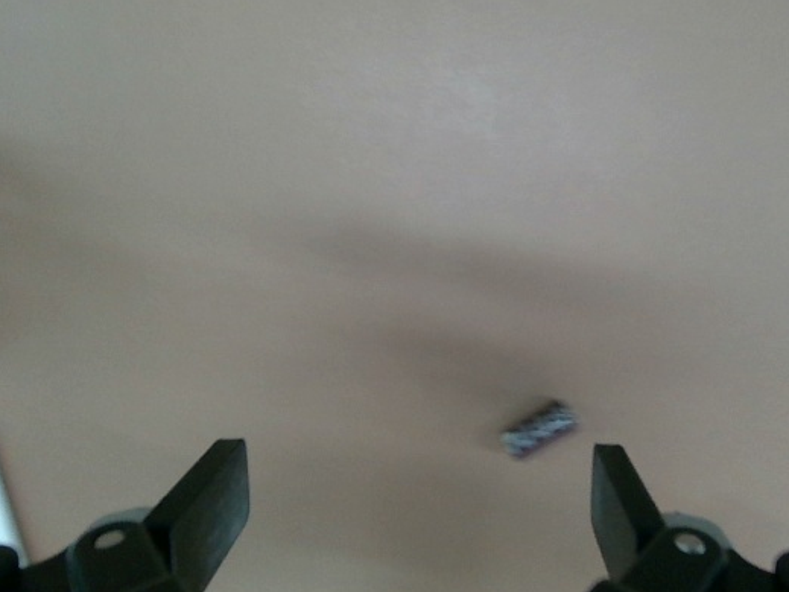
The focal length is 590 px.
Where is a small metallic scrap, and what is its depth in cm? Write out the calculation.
Location: (554, 420)
Edges: (505, 447), (570, 410)
Size in the image = sqrt((570 - 505)^2 + (447 - 410)^2) = 75 px
Real size ≈ 6.5 cm
Distance = focal length * real size / size in the image = 590 * 6.5 / 75 = 51.1 cm
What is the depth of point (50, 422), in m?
0.552
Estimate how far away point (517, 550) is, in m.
0.554
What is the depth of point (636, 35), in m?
0.494
